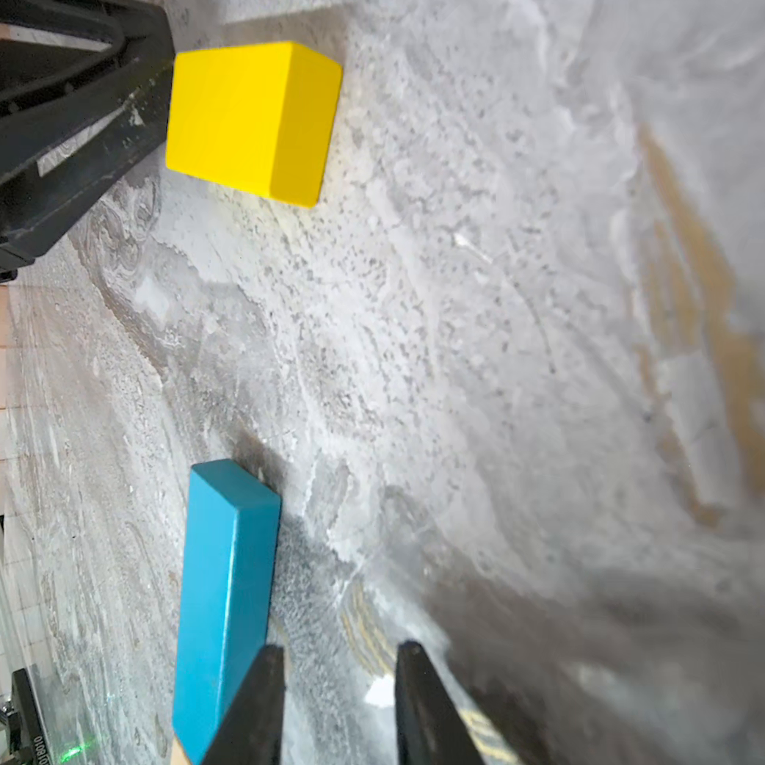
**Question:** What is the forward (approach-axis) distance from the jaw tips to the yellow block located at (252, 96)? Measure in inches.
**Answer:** Close to 2.6in.

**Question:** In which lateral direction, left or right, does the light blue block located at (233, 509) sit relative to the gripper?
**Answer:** It's left for the light blue block located at (233, 509).

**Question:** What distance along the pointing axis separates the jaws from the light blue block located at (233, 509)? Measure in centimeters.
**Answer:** 4.1cm along the approach axis.

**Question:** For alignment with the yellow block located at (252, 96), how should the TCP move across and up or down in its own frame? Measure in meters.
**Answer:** The alignment correction needed for the yellow block located at (252, 96) in the gripper's frame is 0.022m left and 0.094m up.

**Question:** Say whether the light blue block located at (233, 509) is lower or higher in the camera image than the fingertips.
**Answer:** In the camera image, the light blue block located at (233, 509) appears higher than the fingertips.

